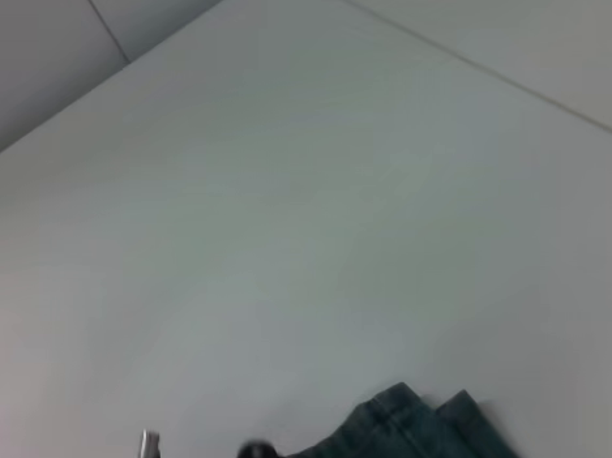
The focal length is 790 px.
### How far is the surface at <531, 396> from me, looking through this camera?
44.6 cm

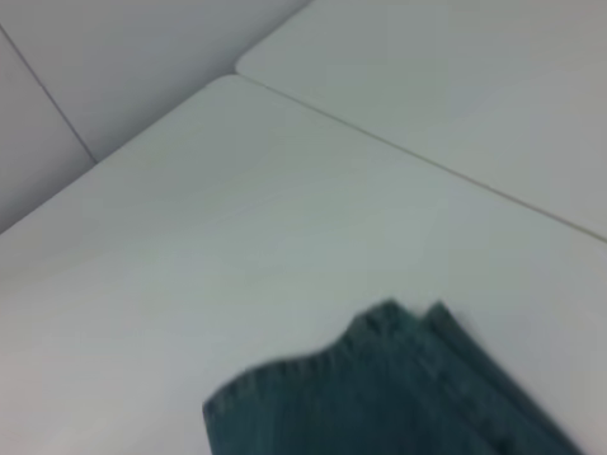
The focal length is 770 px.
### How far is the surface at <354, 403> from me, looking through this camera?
52.3 cm

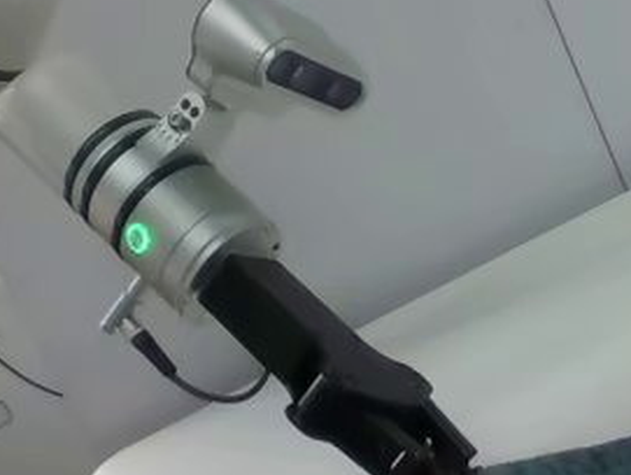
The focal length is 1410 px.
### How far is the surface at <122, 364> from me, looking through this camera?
91.4 cm

